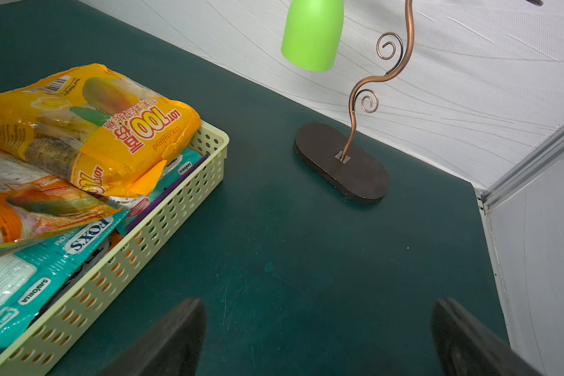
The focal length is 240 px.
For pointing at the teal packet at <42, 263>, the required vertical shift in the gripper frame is down.
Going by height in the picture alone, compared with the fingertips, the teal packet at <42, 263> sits higher.
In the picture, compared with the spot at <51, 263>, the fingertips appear lower.
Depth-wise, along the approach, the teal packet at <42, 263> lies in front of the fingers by 98 mm.
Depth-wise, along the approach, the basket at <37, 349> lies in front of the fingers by 52 mm.
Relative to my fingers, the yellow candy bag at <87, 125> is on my left.
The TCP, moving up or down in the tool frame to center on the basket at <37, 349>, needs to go 119 mm down.
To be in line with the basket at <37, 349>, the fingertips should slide 231 mm to the left.
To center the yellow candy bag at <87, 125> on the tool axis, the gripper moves 243 mm to the left and 22 mm up.
